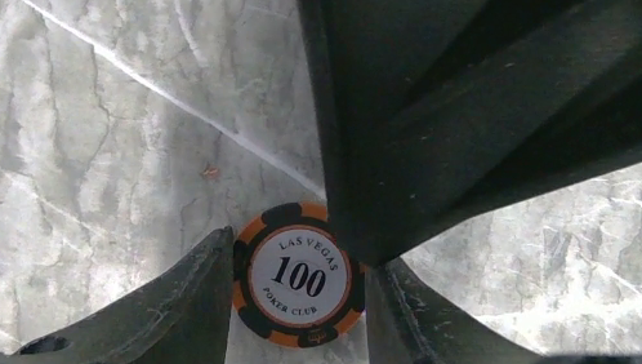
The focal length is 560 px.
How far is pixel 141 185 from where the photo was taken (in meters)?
0.150

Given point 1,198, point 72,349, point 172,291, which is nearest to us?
point 72,349

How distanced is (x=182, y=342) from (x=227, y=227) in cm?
7.2

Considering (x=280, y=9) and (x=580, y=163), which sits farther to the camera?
(x=280, y=9)

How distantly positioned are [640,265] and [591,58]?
0.122 m

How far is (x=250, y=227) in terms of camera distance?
0.152m

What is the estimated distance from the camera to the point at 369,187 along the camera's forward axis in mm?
101

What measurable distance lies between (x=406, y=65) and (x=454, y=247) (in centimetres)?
9.1

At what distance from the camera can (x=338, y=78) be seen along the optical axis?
0.088 meters

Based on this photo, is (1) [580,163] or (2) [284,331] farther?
(2) [284,331]

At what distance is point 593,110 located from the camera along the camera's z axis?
3.12 inches

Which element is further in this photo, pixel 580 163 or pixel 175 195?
pixel 175 195

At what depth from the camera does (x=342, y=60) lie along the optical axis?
0.283 ft

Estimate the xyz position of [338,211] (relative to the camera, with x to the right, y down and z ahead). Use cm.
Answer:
(0.3, 0.6, 10.7)

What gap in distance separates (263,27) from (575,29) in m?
0.096

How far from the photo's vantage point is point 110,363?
65 mm

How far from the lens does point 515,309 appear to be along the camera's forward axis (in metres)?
0.167

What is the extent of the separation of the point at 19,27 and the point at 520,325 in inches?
6.43

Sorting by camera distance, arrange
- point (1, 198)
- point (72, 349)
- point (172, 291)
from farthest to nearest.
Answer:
point (1, 198) > point (172, 291) > point (72, 349)

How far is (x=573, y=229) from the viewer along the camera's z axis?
0.552 ft

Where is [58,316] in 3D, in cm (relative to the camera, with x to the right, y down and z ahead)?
(-7.0, 3.6, 14.9)

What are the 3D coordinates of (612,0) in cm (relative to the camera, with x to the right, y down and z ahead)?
(3.4, -2.1, 6.3)
